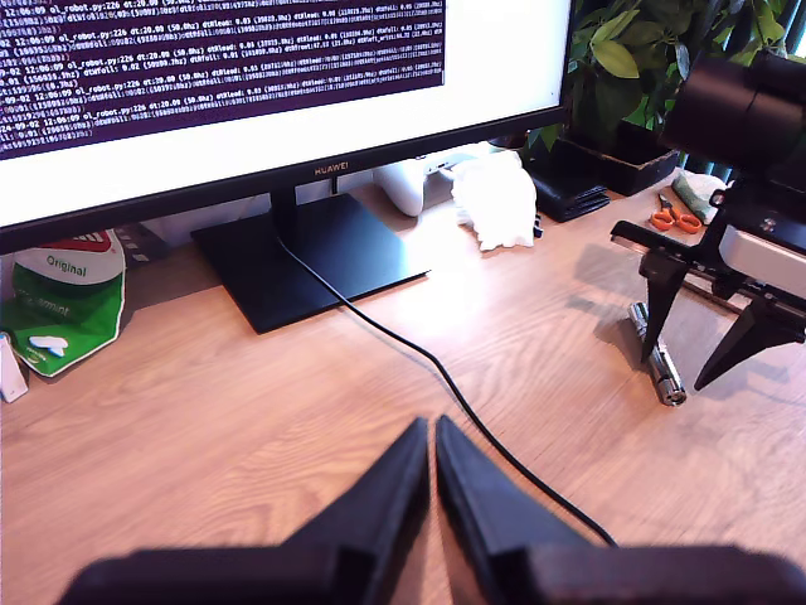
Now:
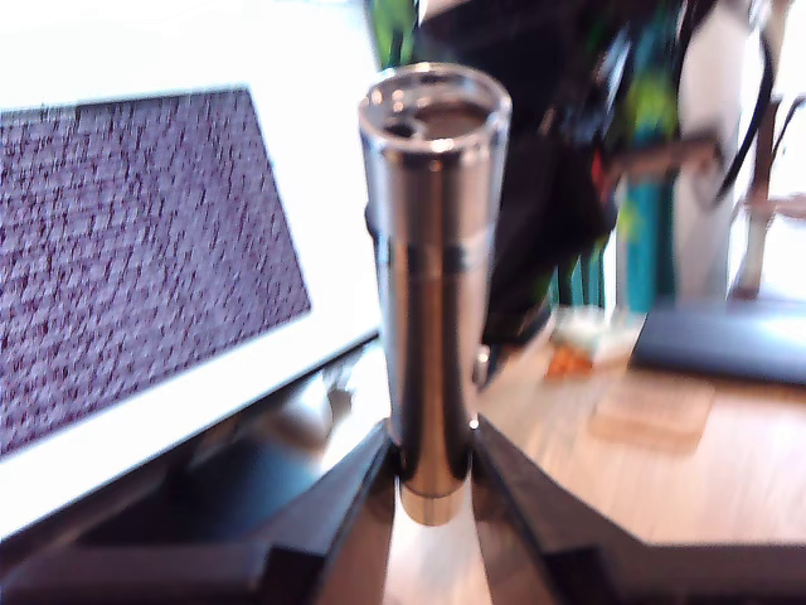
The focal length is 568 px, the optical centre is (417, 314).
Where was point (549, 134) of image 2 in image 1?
out of view
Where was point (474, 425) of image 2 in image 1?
moved
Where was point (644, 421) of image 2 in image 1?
[699, 319]
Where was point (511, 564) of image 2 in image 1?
on the gripper
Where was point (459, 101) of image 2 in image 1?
moved
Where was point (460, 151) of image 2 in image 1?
moved
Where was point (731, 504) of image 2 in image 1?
[749, 408]
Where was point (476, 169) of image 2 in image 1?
moved
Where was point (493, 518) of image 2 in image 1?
on the gripper
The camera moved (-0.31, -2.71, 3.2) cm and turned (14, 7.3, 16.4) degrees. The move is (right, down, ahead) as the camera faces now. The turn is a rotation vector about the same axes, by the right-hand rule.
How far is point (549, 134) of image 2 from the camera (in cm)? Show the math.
Same point in image 1: out of view, so can't triangulate
Depth ≈ 24.9 cm
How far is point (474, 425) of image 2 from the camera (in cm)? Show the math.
Same point in image 1: it moved, so can't triangulate
Depth ≈ 12.3 cm
